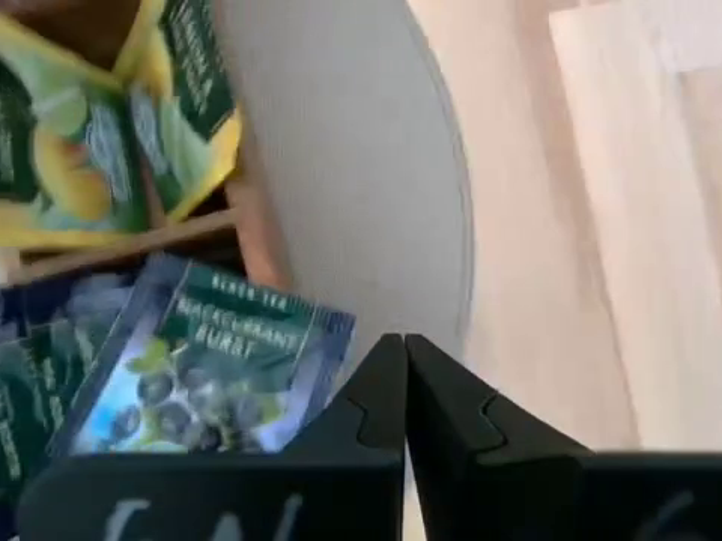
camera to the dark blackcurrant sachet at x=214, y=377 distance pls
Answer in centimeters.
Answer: ~12.3 centimeters
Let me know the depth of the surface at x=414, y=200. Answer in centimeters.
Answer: ~19.0 centimeters
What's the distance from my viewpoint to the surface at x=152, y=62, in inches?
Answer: ~5.9 inches
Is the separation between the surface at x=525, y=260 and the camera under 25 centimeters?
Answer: Yes
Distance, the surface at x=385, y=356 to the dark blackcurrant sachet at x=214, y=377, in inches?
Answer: ~2.1 inches
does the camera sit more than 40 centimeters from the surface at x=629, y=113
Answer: No
